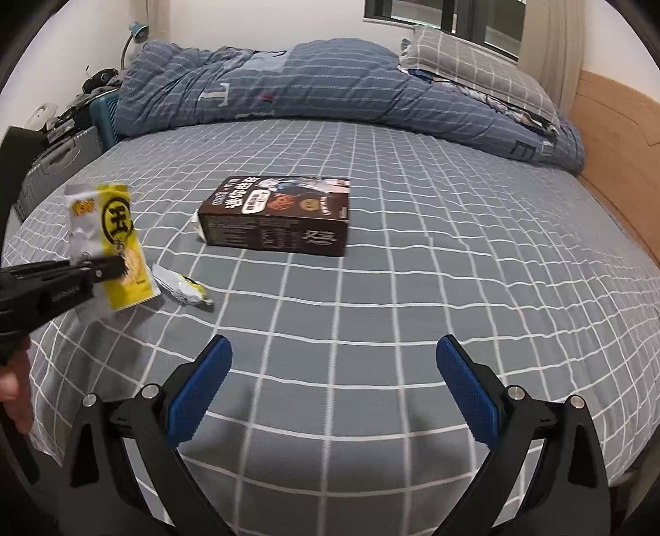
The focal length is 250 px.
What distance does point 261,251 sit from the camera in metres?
0.252

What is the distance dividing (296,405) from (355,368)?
5.0 cm

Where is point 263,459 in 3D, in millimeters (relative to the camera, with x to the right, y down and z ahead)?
(-43, 114, 116)

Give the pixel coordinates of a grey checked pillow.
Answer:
[474, 66]

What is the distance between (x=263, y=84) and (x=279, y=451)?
868 mm

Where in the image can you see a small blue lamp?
(136, 32)

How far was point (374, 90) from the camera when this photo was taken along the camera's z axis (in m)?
0.620

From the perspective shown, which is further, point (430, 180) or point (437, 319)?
point (430, 180)

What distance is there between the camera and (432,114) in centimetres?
64.6

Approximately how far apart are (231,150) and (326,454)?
23.25 inches

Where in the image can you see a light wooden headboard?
(610, 123)

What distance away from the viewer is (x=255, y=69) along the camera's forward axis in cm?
60.6

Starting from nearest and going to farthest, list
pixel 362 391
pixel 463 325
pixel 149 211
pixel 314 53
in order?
1. pixel 362 391
2. pixel 463 325
3. pixel 149 211
4. pixel 314 53

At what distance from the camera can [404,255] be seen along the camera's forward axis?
26.1 centimetres

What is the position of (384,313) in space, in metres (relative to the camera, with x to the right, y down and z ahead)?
(0.040, 0.038, 0.209)

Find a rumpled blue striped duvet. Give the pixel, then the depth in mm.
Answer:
(288,86), 622 mm

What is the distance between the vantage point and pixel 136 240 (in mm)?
181

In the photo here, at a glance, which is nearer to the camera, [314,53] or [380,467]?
[380,467]

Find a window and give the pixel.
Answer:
(446, 16)

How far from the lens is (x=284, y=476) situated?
0.359 feet

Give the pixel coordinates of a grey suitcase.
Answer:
[57,164]

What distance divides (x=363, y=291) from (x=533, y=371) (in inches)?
7.15

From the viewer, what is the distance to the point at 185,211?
302 mm
